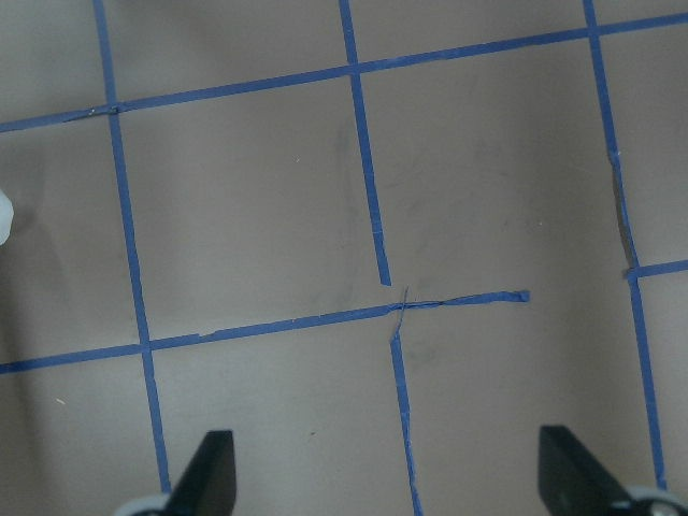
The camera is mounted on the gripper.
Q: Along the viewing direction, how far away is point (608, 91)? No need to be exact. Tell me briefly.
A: That's 48 centimeters.
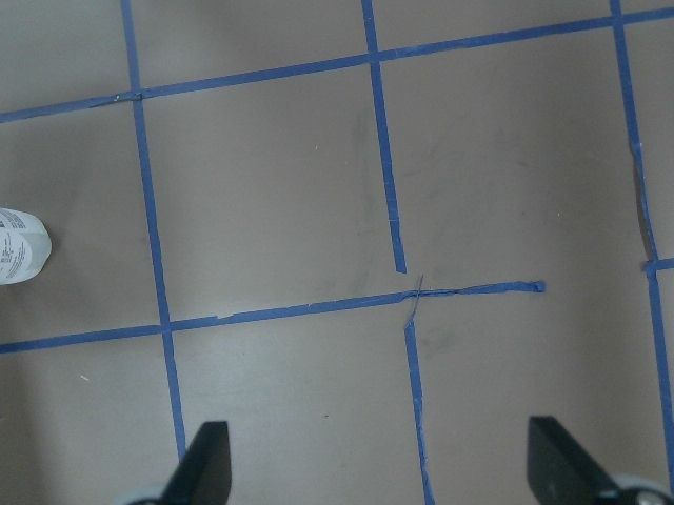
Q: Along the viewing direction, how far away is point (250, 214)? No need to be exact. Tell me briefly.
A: That's 49 centimeters.
